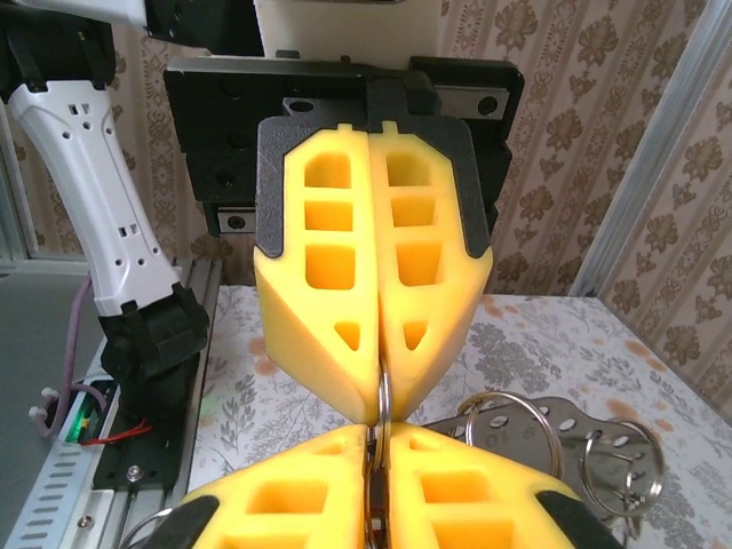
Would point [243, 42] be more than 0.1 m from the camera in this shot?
yes

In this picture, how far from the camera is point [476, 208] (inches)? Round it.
It's 4 in away.

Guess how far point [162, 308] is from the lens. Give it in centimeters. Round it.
Roughly 41 cm from the viewpoint.

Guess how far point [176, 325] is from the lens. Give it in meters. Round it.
Around 0.42 m.

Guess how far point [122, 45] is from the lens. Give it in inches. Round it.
Estimated at 23 in.

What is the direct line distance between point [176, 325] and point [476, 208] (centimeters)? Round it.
I get 38 cm.

